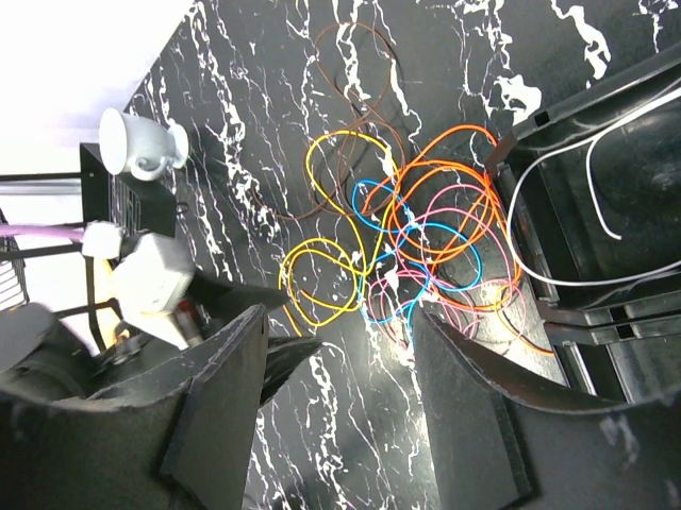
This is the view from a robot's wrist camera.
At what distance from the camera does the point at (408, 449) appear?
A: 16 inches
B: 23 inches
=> A
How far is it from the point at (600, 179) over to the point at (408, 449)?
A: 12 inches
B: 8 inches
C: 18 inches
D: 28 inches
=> A
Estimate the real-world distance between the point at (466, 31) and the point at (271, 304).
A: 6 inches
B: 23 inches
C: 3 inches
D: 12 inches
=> D
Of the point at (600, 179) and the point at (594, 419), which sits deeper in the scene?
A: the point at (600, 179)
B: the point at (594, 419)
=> A
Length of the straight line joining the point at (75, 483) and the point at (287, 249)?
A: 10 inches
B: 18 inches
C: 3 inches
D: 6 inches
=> B
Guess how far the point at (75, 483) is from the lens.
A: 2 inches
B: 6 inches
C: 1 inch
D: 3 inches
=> A
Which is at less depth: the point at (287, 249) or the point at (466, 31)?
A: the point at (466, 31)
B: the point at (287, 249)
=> A
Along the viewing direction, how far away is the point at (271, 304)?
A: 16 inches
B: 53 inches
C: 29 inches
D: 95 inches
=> A
